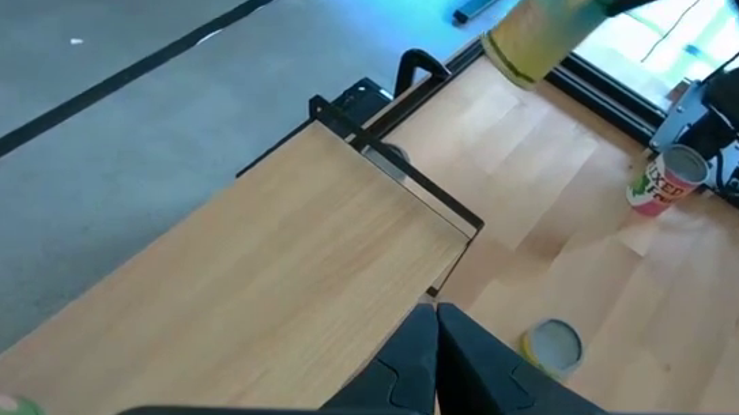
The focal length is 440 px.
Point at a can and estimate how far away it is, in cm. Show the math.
Location: (675, 173)
Opposite edges: (649, 162), (681, 197)
Span in pixels = √((681 - 649)² + (197 - 162)²) = 47 px
True span ≈ 6.3 cm
Depth = focal length × true span / span in pixels = 440 × 6.3 / 47 = 59.0 cm
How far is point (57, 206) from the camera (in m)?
1.44
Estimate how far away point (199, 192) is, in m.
1.53
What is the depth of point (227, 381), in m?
0.33
